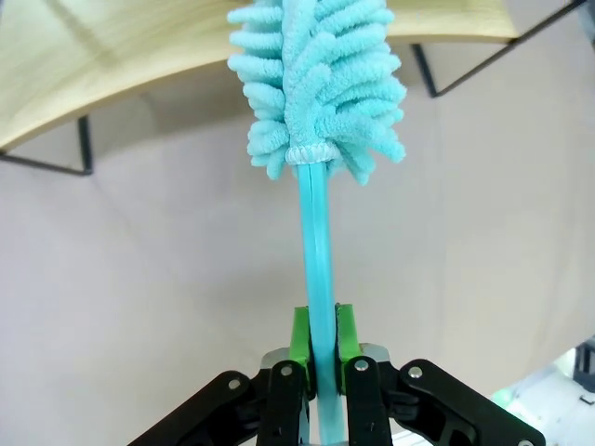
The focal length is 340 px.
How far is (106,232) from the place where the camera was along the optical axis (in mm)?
326

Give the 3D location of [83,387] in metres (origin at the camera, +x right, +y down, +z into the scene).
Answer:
(-0.272, 0.199, 0.327)

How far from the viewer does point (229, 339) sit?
34.1 centimetres

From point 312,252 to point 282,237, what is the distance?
0.222 metres

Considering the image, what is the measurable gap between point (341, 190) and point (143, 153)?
21.4cm

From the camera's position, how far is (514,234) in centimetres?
36.8

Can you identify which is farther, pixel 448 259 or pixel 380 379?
pixel 448 259

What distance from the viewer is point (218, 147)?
0.334m

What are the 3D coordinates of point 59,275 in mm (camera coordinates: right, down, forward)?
(-280, 54, 321)

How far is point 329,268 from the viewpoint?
0.123 m

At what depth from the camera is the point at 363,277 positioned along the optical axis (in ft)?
1.153

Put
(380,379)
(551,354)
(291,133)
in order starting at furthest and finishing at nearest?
(551,354)
(291,133)
(380,379)

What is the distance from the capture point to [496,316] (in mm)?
369

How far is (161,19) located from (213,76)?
0.163 meters

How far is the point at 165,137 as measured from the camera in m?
0.329

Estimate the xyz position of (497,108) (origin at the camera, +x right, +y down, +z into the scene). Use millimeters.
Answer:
(252, -155, 362)

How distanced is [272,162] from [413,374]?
92 mm

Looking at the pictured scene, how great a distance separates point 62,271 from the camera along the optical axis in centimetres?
32.1

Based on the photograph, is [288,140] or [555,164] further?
[555,164]

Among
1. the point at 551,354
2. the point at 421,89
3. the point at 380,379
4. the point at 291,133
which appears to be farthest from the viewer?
the point at 551,354

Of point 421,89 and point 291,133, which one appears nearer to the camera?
point 291,133

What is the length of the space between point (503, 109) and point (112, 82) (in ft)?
1.406

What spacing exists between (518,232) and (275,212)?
30.4 centimetres
